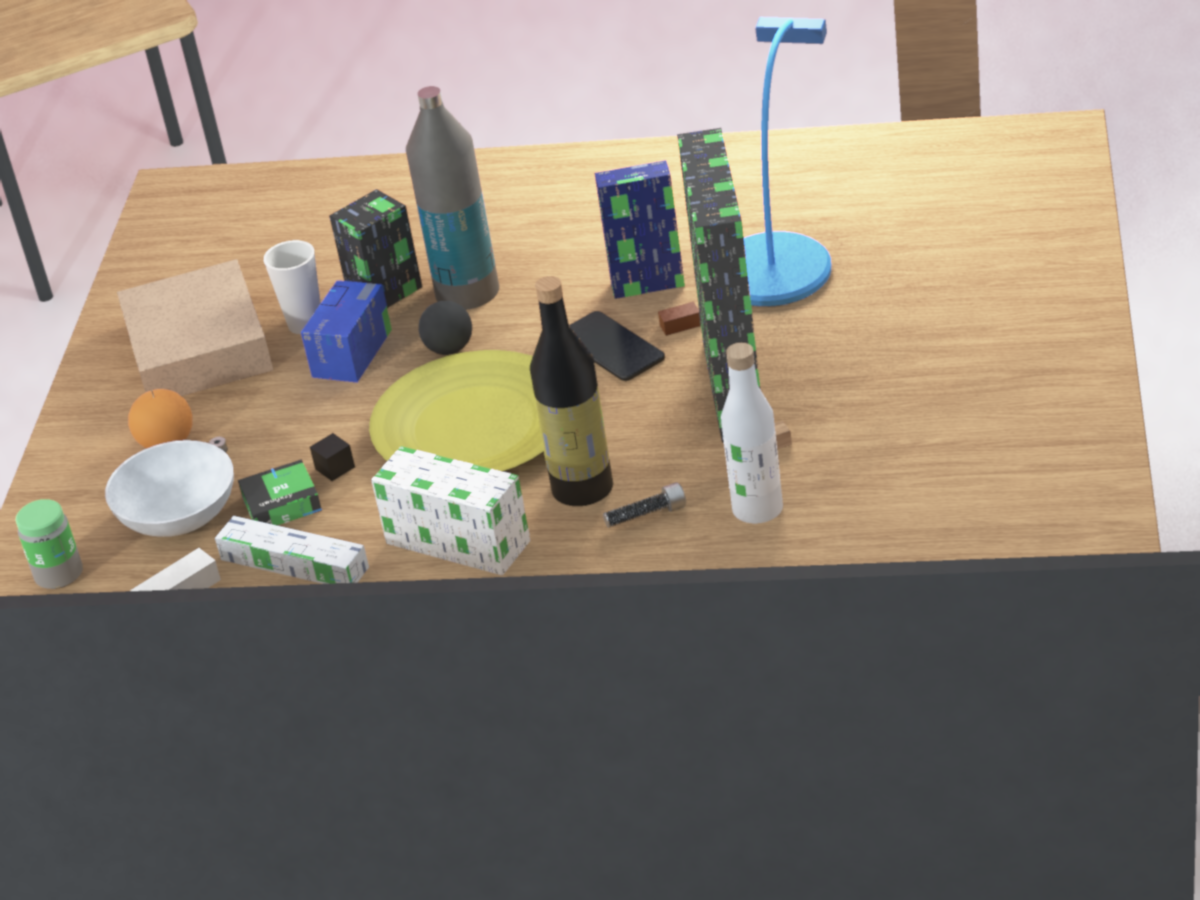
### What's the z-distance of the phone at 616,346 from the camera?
3.30 m.

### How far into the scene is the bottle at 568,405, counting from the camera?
2.98 m.

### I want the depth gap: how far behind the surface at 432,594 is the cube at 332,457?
0.58 m.

